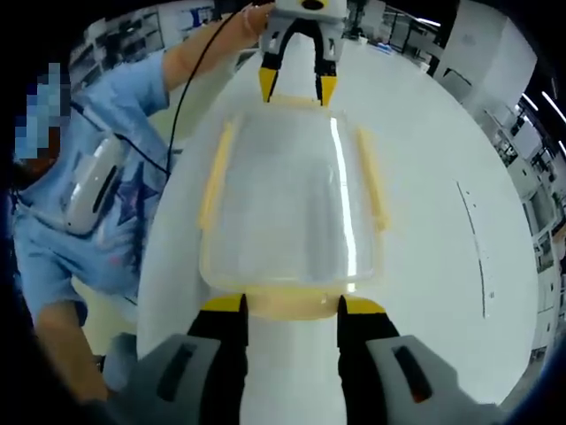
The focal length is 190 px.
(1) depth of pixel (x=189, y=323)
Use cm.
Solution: About 16.6 cm from the camera.
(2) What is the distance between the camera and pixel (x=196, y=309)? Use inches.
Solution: 6.9 in.
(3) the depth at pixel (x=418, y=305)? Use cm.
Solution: The camera is 18.7 cm from pixel (x=418, y=305).
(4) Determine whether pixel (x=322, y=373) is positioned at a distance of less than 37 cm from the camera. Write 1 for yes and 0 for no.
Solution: 1
